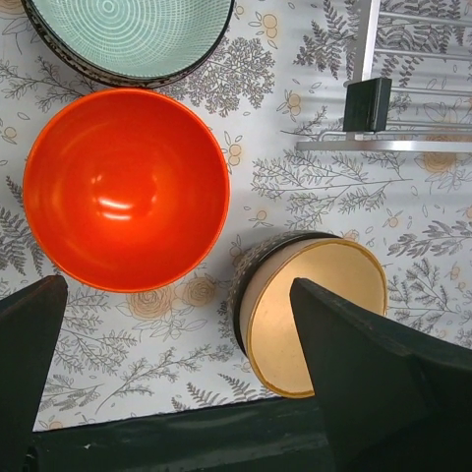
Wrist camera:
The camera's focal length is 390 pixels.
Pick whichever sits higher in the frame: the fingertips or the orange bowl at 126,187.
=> The orange bowl at 126,187
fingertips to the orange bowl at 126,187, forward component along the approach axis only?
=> 4 inches
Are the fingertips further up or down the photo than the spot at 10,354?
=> Up
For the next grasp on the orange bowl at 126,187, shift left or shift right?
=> Left
